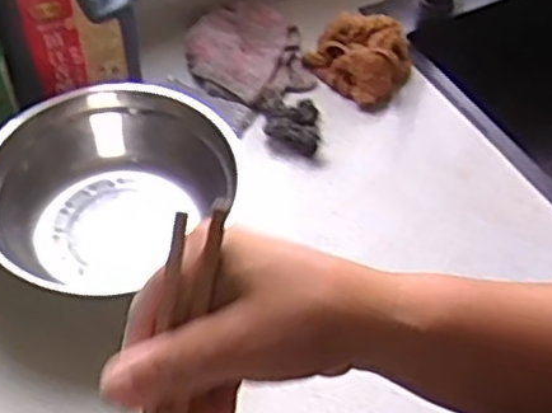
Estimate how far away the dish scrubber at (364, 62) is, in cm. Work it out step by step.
Opposite edges: (327, 25), (405, 86)
Actual span ≈ 11.8 cm
Apparent span = √((405 − 327)² + (86 − 25)²) = 99 px
Focal length ≈ 790 px
Distance = focal length × actual span / apparent span = 790 × 11.8 / 99 = 94.2 cm
